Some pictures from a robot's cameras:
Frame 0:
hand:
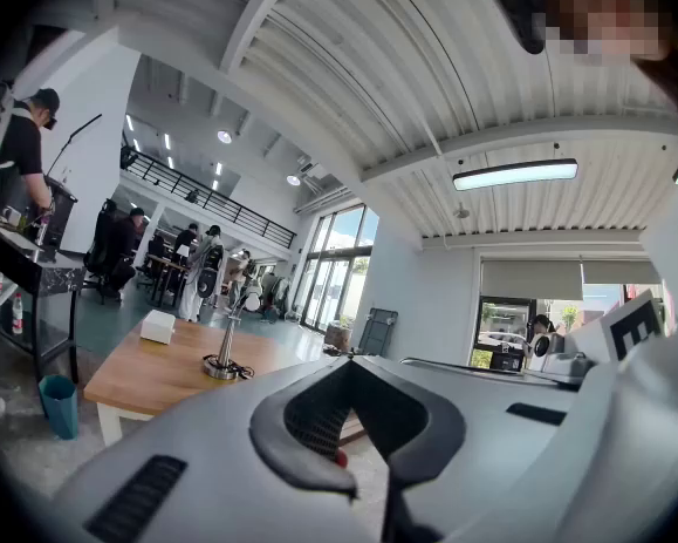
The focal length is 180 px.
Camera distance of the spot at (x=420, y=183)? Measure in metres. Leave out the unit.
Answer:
2.05
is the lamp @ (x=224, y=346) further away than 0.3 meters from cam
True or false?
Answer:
True
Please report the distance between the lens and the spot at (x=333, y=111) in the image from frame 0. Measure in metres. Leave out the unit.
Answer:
1.41
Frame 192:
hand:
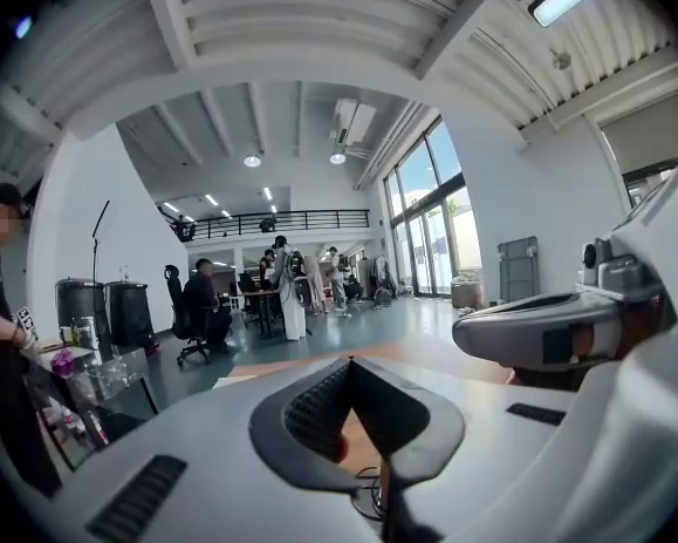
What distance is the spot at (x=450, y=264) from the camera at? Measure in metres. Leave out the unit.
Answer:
3.86
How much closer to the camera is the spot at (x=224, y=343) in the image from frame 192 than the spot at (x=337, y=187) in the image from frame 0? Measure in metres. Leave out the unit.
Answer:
3.64
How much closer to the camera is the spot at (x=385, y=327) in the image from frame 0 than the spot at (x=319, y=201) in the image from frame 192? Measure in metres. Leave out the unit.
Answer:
3.28
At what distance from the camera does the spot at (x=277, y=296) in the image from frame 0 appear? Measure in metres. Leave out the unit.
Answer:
6.52
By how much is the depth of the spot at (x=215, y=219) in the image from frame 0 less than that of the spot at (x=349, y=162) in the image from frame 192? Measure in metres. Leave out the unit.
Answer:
1.22
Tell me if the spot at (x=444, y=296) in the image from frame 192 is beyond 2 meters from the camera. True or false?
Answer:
True
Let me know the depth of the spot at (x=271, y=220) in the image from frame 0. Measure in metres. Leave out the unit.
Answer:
7.03
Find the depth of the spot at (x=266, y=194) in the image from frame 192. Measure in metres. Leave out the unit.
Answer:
6.30
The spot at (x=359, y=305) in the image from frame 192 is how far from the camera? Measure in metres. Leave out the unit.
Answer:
5.12
